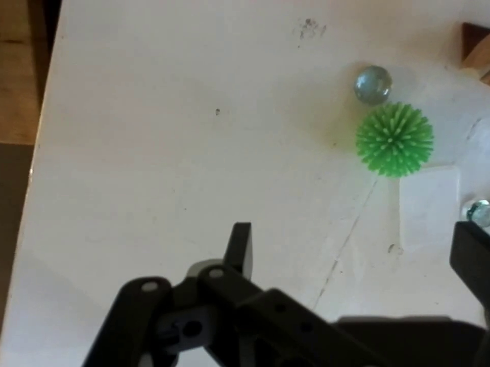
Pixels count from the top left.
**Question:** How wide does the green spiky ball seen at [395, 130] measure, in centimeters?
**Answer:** Just about 3.6 centimeters.

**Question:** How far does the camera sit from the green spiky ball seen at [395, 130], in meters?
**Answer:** It's about 0.182 meters away.

